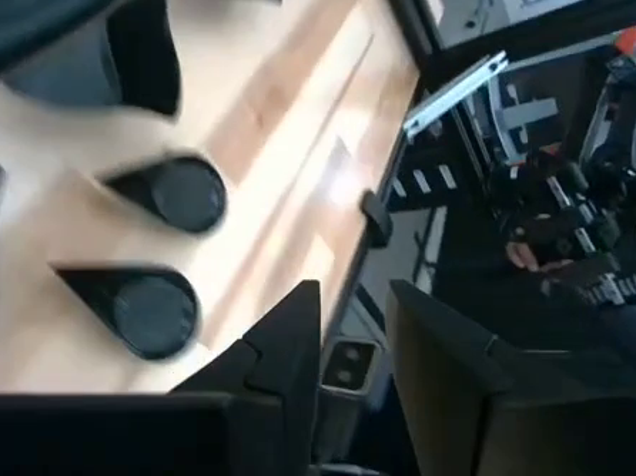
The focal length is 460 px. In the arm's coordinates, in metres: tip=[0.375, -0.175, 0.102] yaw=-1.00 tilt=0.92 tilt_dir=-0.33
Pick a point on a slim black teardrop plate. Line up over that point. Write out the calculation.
Slim black teardrop plate: at (141, 298)
Spot straight below the gripper: (99, 303)
Error right in the picture ≈ 0.023 m
Error up in the picture ≈ 0.003 m
Picture right, in the arm's axes = (cos(yaw), sin(yaw)) = (cos(-1.00), sin(-1.00)) = (0.540, -0.841)
Picture up, in the arm's axes = (-sin(yaw), cos(yaw)) = (0.841, 0.540)
Move = error right × picture right + error up × picture up = 0.023 × (0.540, -0.841) + 0.003 × (0.841, 0.540) = (0.015, -0.018) m
New position = tip + move = (0.375, -0.175) + (0.015, -0.018) = (0.390, -0.193) m
Length of the move = √(0.015² + (-0.018)²) = 0.023 m
Already lined up (within 0.02 m)? 0.023 ≥ 0.02, so no
